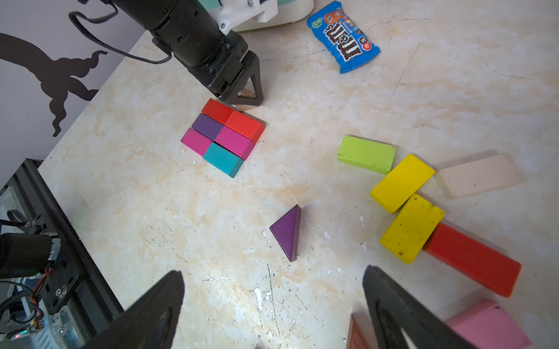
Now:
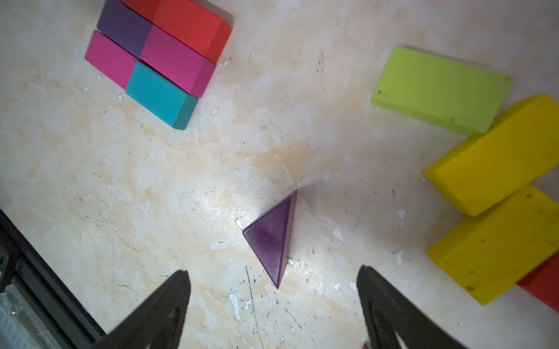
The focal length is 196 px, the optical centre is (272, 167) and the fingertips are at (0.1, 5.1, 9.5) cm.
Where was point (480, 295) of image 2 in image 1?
[407, 258]
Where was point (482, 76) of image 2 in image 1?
[383, 146]
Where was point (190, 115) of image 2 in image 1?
[238, 169]
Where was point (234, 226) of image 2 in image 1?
[261, 236]
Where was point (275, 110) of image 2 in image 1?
[287, 166]
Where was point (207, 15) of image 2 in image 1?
[253, 121]
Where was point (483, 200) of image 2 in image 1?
[396, 203]
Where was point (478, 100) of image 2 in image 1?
[383, 156]
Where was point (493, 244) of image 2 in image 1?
[406, 225]
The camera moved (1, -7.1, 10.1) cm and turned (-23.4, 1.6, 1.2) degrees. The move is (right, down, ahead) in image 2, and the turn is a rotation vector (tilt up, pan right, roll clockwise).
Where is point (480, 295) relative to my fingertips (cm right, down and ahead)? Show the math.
In image 1: (407, 258)
Lens distortion: small
Without the rotation = (407, 258) rotated by (23.4, -1.6, -1.2) degrees = (388, 169)
Shift in y = 169 - 295 = -126 px
Pixels from centre = 169 - 167 = 2 px
Depth = (focal length * move down - pixels from centre * move ahead) / shift = (196 * (-7.1) - 2 * 10.1) / (-126) = (-1391.6 - 20.2) / (-126) = -1411.8 / (-126) = 11.2 cm
Right of the camera: about 11.9 cm
Down from the camera: about 6.8 cm
From the fingertips = (right, down, depth) - fingertips = (11.9, 6.8, 11.2) - (0.1, 5.1, 9.5) = (11.8, 1.7, 1.7) cm
If I closed now, would that point be between the fingertips? no
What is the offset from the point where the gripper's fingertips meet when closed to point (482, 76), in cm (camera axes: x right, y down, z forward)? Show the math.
In image 1: (383, 146)
Lens distortion: small
Without the rotation = (383, 146) rotated by (23.4, -1.6, -1.2) degrees = (390, 54)
Shift in x = 390 - 482 = -92 px
Pixels from centre = 390 - 272 = 118 px
Depth = (focal length * move right - pixels from centre * move ahead) / shift = (196 * 1 - 118 * 10.1) / (-92) = (196 - 1191.8) / (-92) = -995.8 / (-92) = 10.8 cm
Right of the camera: about 11.6 cm
Down from the camera: about -4.7 cm
From the fingertips = (right, down, depth) - fingertips = (11.6, -4.7, 10.8) - (0.1, 5.1, 9.5) = (11.5, -9.8, 1.3) cm
If I closed now, would that point be between the fingertips? no
